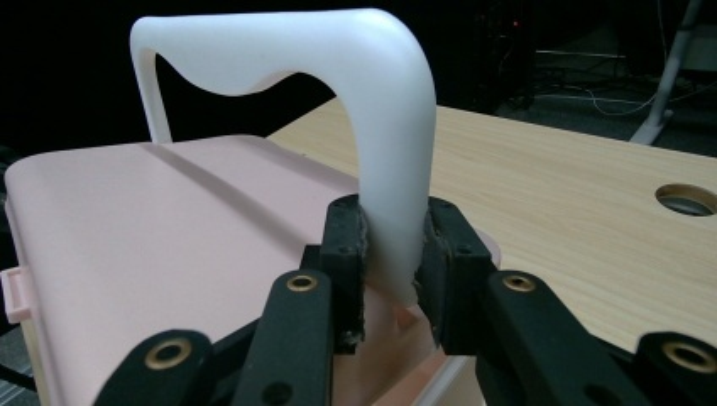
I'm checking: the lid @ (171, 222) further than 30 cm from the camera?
no
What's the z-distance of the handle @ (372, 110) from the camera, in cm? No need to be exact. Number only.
8
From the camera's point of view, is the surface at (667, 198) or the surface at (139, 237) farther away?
surface at (667, 198)
